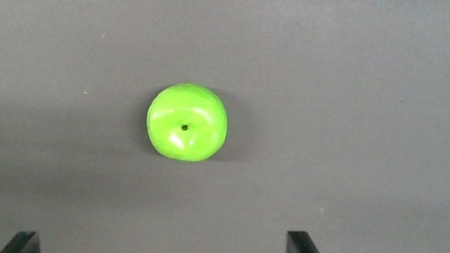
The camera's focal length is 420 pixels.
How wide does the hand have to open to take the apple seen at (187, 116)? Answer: Something like 0.075 metres.
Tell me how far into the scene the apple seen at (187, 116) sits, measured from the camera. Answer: Approximately 0.379 metres.
